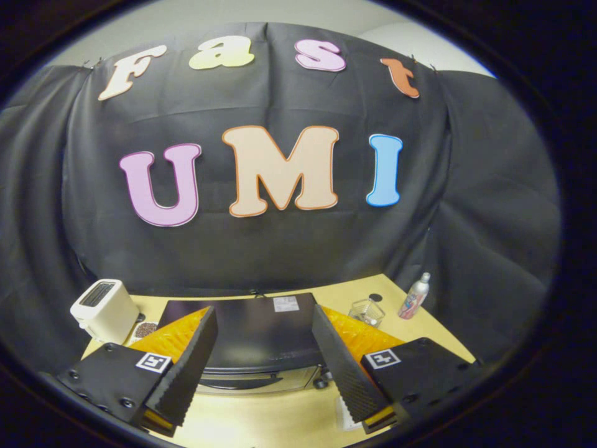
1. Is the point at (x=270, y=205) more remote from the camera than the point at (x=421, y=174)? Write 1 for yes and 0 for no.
0
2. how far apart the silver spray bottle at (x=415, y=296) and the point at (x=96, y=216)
About 1152 millimetres.
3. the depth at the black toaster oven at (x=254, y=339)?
About 287 millimetres.
